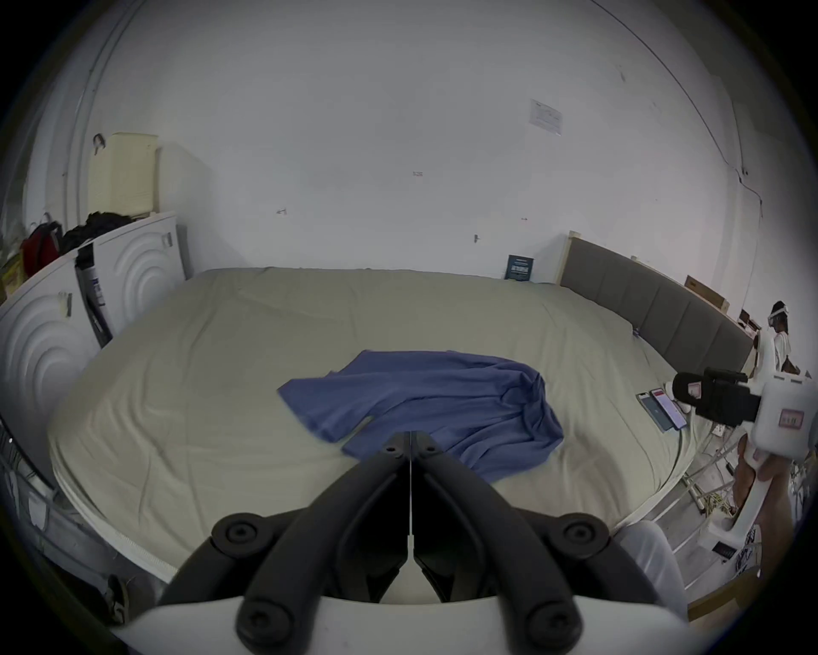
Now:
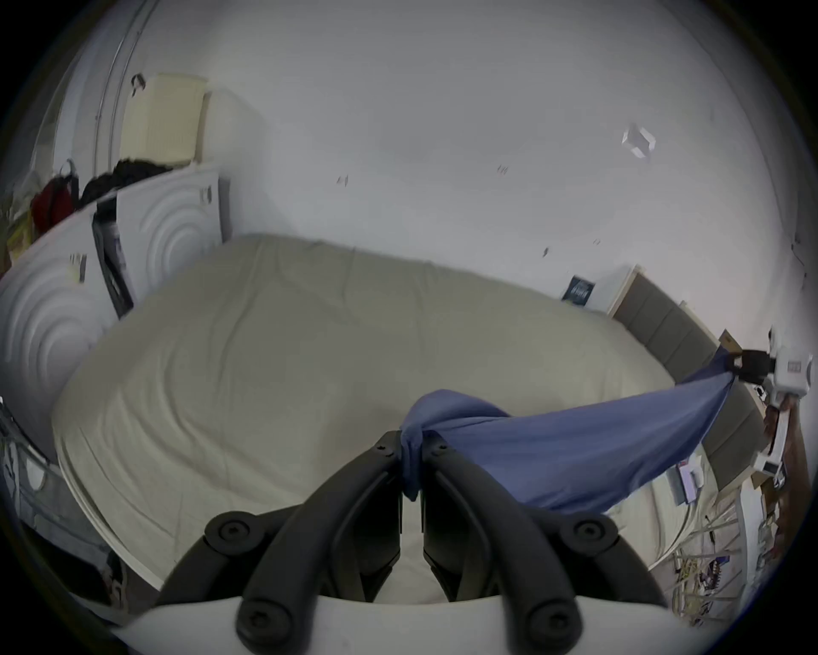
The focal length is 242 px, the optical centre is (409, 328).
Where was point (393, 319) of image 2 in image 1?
[335, 311]
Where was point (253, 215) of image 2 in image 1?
[209, 255]
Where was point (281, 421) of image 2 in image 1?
[239, 390]
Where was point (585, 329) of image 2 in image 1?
[528, 297]
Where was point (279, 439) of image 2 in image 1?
[236, 403]
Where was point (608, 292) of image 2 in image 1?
[549, 263]
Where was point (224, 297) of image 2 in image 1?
[190, 318]
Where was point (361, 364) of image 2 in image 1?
[307, 344]
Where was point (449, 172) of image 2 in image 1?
[372, 185]
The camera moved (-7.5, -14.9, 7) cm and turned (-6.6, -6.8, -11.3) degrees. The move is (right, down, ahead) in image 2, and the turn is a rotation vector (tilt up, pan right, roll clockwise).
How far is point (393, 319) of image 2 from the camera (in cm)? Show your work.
Match in image 1: (335, 311)
Lens distortion: small
Corrected for the turn = (335, 311) rotated by (6.6, 6.8, 11.3) degrees = (372, 272)
Disparity in y = 272 - 319 = -47 px
Pixels from centre = 272 - 328 = -56 px
Depth = (focal length * move down - pixels from centre * move ahead) / disparity = (242 * (-14.9) - (-56) * 7) / (-47) = (-3605.8 - (-392)) / (-47) = -3213.8 / (-47) = 68.4 cm
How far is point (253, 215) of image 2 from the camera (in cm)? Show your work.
Match in image 1: (209, 255)
Lens distortion: too large to triangulate
Depth ≈ 100.2 cm
